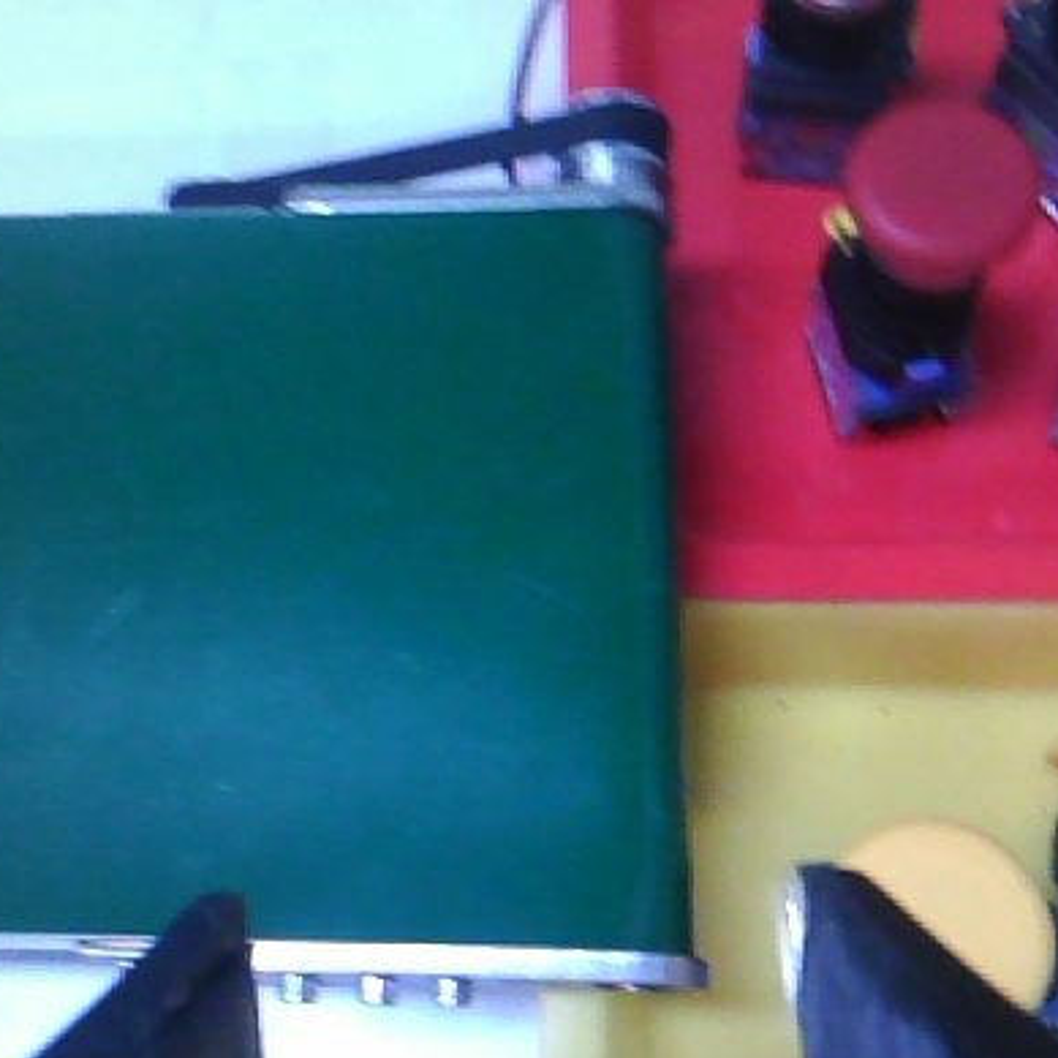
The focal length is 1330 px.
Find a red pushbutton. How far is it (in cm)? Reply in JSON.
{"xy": [939, 175], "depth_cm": 26.1}
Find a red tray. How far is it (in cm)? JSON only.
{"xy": [969, 509], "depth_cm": 32.5}
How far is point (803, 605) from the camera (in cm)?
28.8
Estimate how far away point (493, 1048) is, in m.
0.30
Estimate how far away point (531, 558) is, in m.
0.26
